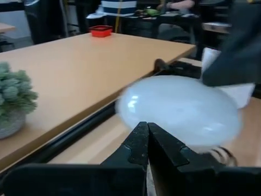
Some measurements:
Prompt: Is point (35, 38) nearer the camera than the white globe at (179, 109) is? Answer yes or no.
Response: No

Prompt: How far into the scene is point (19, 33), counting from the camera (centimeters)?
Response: 309.0 cm

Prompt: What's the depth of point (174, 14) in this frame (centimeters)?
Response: 195.9 cm

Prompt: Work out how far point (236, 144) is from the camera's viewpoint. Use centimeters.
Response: 31.9 cm

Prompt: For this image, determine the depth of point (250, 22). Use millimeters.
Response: 149 mm

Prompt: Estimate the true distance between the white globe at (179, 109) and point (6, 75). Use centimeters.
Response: 31.3 cm

